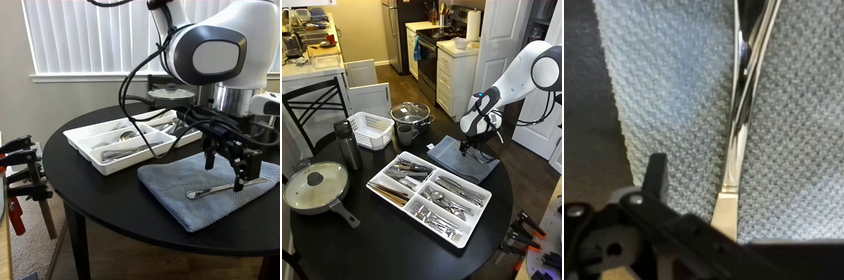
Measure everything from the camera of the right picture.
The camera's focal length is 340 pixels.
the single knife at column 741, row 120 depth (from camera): 17 cm
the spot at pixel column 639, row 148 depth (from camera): 17 cm
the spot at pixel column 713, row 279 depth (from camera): 8 cm
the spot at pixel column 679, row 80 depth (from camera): 16 cm
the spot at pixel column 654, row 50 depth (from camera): 15 cm
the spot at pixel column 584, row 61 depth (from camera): 17 cm
